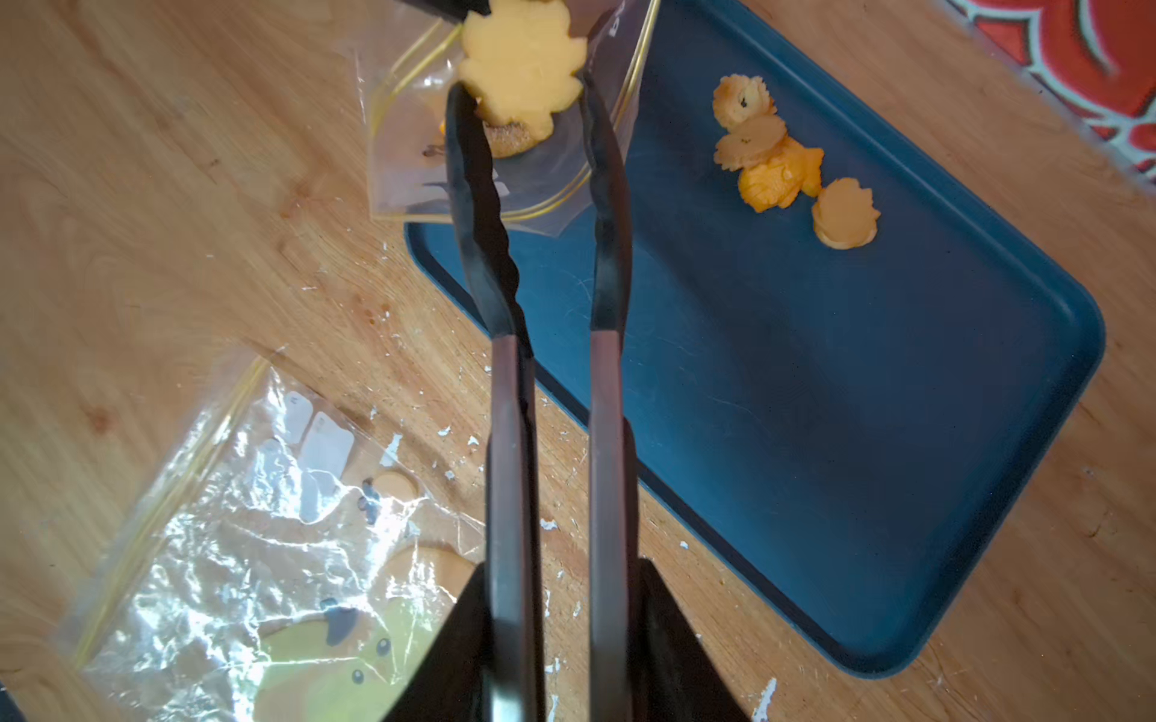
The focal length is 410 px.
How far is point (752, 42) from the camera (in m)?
0.28
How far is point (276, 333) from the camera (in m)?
0.25
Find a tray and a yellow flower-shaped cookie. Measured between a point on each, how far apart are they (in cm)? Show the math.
Tray: pixel (877, 437), depth: about 24.9 cm
Yellow flower-shaped cookie: pixel (522, 61), depth: about 12.2 cm
Gap in the image plane: about 24.4 cm
Depth gap = 24.9 - 12.2 = 12.7 cm
Distance = sqrt(gap in the image plane^2 + depth gap^2) = sqrt(24.4^2 + 12.7^2) = 27.5 cm
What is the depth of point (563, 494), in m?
0.24
